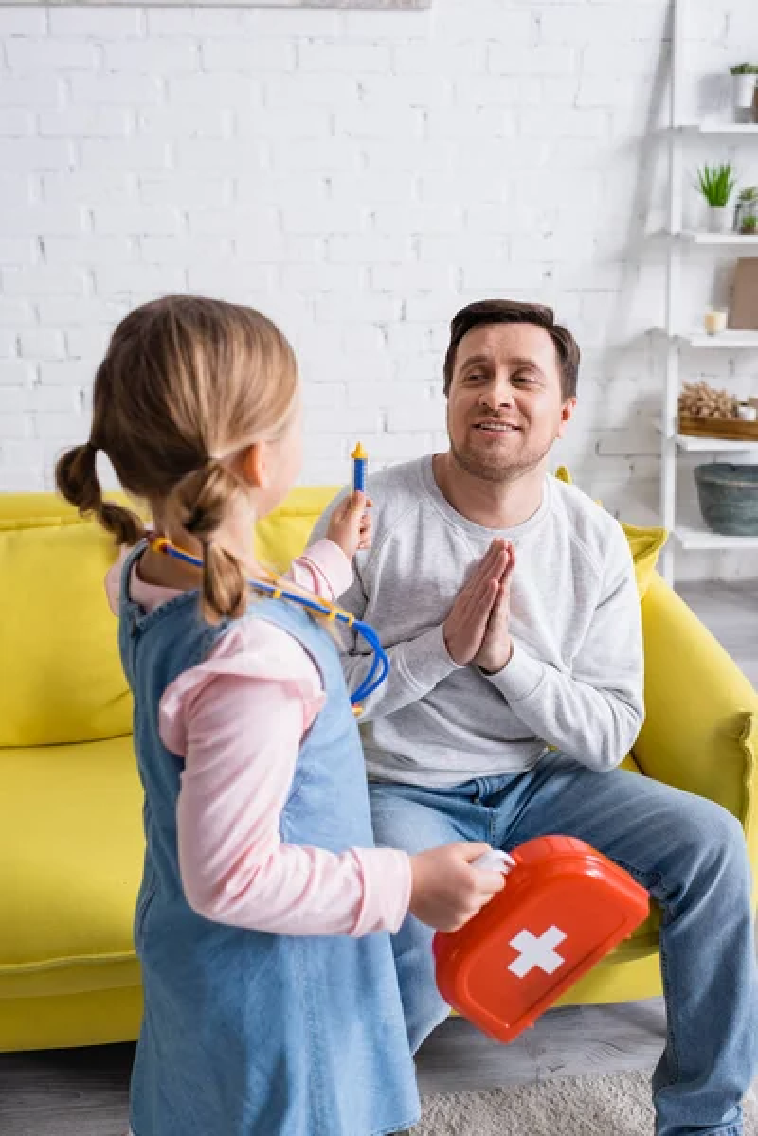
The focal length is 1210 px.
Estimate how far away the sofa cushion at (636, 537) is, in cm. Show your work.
Opposite edges: (557, 466), (645, 592)
Real size ~ 25.6 cm
Apparent size = sqrt((645 - 557)**2 + (592 - 466)**2) = 154 px
Distance = focal length * real size / apparent size = 1210 * 25.6 / 154 = 201.1 cm
